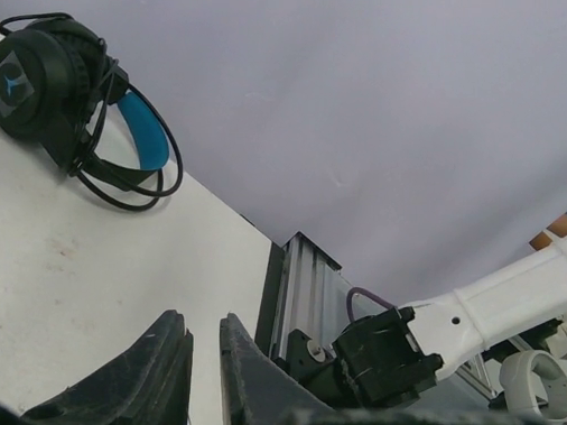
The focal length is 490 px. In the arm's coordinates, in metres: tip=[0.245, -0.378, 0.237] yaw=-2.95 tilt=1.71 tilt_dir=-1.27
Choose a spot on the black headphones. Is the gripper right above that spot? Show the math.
Black headphones: pixel (54, 74)
Going straight down, the gripper lands: below the image
Error right in the image ≈ -0.089 m
Error up in the image ≈ 0.329 m
Image right, in the arm's axes = (cos(yaw), sin(yaw)) = (cos(-2.95), sin(-2.95)) = (-0.982, -0.190)
Image up, in the arm's axes = (-sin(yaw), cos(yaw)) = (0.190, -0.982)
Move = error right × image right + error up × image up = -0.089 × (-0.982, -0.190) + 0.329 × (0.190, -0.982) = (0.150, -0.306) m
Goal = tip + move = (0.245, -0.378) + (0.150, -0.306) = (0.395, -0.684) m
Length of the move = √(0.150² + (-0.306)²) = 0.341 m
Lined up (within 0.02 m)? 0.341 ≥ 0.02, so no
